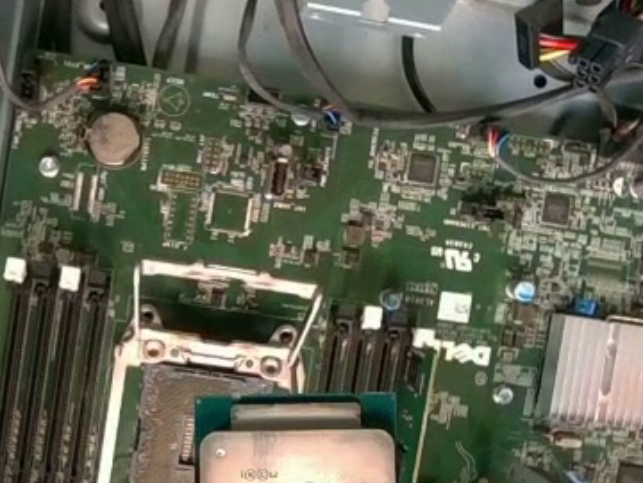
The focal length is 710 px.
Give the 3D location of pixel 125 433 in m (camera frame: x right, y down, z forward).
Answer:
(-0.078, 0.076, 0.275)

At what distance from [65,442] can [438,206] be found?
6.96 inches

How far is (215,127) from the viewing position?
0.28 metres

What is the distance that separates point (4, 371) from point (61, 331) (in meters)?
0.03

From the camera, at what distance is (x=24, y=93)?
26.0cm

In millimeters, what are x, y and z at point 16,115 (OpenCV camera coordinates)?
(-119, -49, 265)

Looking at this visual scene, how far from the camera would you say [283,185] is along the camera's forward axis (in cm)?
27.8

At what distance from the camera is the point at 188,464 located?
0.28m

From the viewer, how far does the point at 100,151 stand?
0.27 meters

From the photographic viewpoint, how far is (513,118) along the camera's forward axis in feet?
1.00

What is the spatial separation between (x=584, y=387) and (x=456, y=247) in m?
0.08

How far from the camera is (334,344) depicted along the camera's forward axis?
283mm

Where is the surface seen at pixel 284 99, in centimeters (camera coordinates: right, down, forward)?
(-1.5, -5.6, 28.1)

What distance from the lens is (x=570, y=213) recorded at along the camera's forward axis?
30.1 cm

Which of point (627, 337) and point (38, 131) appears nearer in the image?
point (38, 131)

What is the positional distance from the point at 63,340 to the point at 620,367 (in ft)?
0.73

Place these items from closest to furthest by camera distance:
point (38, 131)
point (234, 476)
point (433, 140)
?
point (234, 476), point (38, 131), point (433, 140)

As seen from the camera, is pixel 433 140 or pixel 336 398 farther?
pixel 433 140

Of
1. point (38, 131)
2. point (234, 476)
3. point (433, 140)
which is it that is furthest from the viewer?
point (433, 140)

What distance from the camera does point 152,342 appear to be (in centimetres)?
27.0

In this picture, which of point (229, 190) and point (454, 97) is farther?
point (454, 97)

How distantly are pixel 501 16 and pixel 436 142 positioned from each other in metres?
0.06

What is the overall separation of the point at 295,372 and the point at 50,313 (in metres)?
0.10
